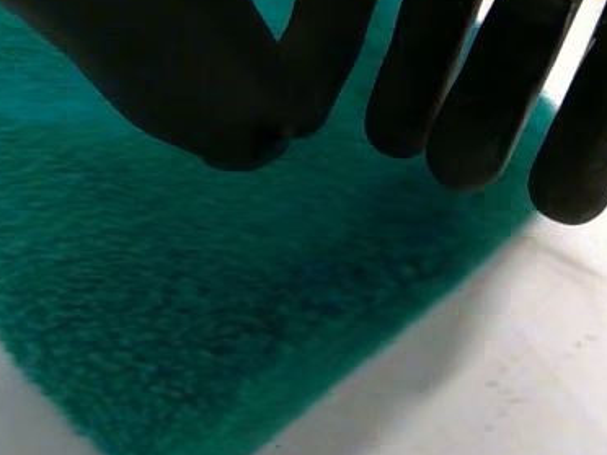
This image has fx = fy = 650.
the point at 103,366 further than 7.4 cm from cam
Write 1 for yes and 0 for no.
1
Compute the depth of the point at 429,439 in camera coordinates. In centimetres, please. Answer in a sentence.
The camera's distance to the point at 429,439 comes out to 14.0 cm.
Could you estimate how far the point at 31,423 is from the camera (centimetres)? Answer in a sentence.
Along the camera's viewing axis, the point at 31,423 is 11.3 cm out.
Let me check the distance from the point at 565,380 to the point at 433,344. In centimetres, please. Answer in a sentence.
The distance separating the point at 565,380 and the point at 433,344 is roughly 4.1 cm.
